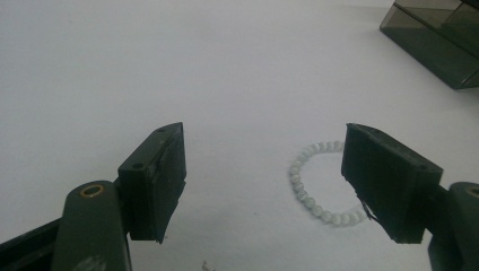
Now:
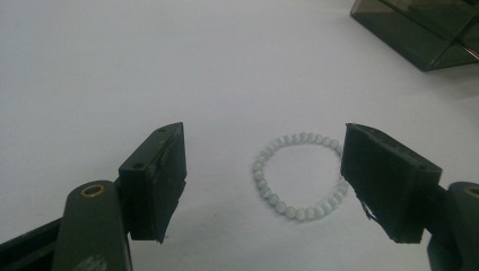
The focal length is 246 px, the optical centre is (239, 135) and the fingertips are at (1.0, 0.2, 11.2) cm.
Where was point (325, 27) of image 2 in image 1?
[355, 40]
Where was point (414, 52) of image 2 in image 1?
[444, 69]
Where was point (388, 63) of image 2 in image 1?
[417, 79]
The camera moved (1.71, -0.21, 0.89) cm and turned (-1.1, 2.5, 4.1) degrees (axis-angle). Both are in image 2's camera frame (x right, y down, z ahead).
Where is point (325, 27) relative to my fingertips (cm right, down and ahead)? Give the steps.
Same point in image 1: (355, 40)
Lens distortion: small
With the camera's turn undone = (355, 40) rotated by (1.1, -2.5, -4.1) degrees = (336, 29)
Parallax in x = 336 - 325 = 11 px
Pixels from centre = 336 - 239 = 97 px
Depth = (focal length · move right - pixels from centre · move ahead) / parallax = (246 · 1.71 - 97 · 0.89) / 11 = (420.66 - 86.33) / 11 = 334.33 / 11 = 30.4 cm
Right of the camera ≈ 10.8 cm
Down from the camera ≈ -13.5 cm
From the fingertips = (right, down, depth) - fingertips = (10.8, -13.5, 30.4) - (1.0, 0.2, 11.2) = (9.8, -13.7, 19.2) cm
Would the fingertips close on that exact spot? no
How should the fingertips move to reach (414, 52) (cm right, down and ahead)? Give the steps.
Same point in image 1: (444, 69)
Lens distortion: small
With the camera's turn undone = (444, 69) rotated by (1.1, -2.5, -4.1) degrees = (422, 53)
Parallax in x = 422 - 414 = 8 px, too small to triangulate
Estimated depth ≈ 26.9 cm
Right of the camera ≈ 19.3 cm
Down from the camera ≈ -9.2 cm
From the fingertips = (right, down, depth) - fingertips = (19.3, -9.2, 26.9) - (1.0, 0.2, 11.2) = (18.3, -9.4, 15.7) cm
Would the fingertips close on that exact spot? no
